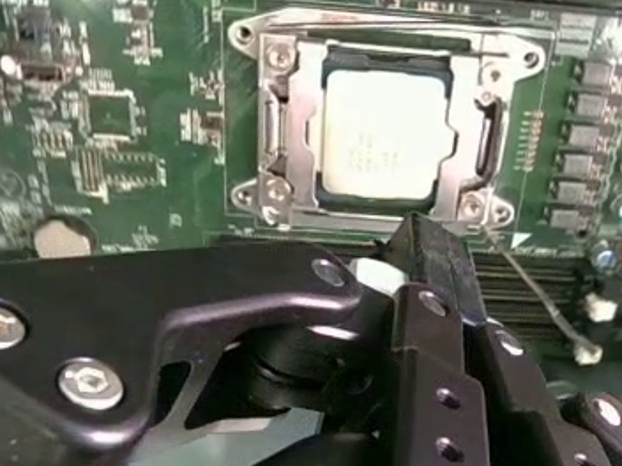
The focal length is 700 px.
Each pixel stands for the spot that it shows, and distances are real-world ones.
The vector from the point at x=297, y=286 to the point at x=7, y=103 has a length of 183 millimetres.
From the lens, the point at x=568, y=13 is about 224 millimetres away.
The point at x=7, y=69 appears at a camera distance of 232 millimetres.
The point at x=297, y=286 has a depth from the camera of 105 millimetres.
